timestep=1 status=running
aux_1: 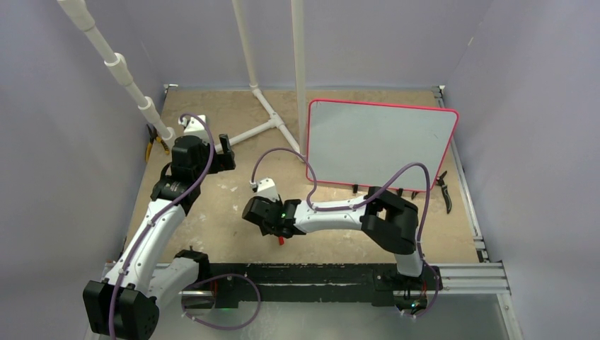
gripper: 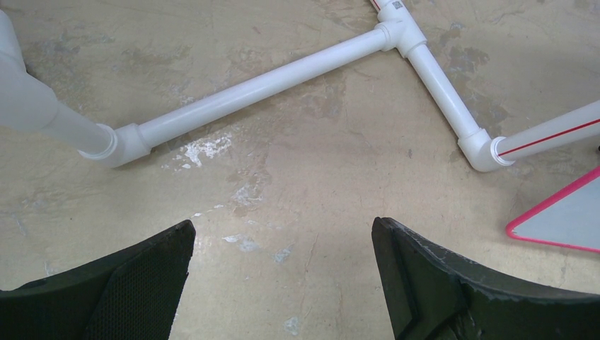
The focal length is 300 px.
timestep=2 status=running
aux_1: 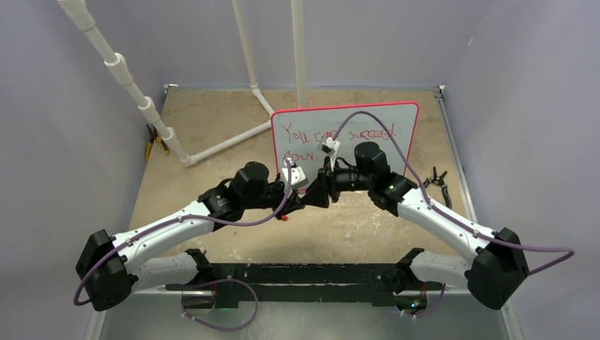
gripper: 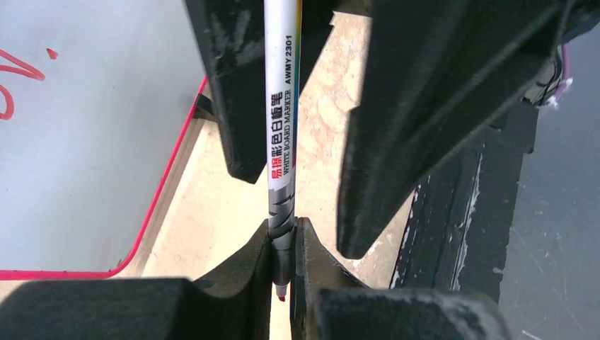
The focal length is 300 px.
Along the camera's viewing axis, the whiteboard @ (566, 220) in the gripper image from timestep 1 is 0.31 metres out.
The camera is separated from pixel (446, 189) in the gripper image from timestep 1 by 0.36 metres.
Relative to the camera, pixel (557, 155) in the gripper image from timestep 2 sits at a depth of 0.36 metres.
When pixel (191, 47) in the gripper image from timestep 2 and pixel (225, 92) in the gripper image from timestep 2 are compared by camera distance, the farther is pixel (191, 47) in the gripper image from timestep 2.
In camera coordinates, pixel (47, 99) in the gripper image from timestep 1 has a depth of 0.19 metres.
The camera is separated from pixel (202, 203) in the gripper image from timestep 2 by 0.29 metres.
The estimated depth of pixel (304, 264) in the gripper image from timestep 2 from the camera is 0.09 metres.
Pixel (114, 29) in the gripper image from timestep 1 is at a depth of 0.34 metres.
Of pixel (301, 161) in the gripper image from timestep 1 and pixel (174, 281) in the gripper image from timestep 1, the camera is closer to pixel (174, 281) in the gripper image from timestep 1.
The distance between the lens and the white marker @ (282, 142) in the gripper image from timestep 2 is 0.10 metres.
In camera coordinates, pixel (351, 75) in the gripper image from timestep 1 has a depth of 0.38 metres.
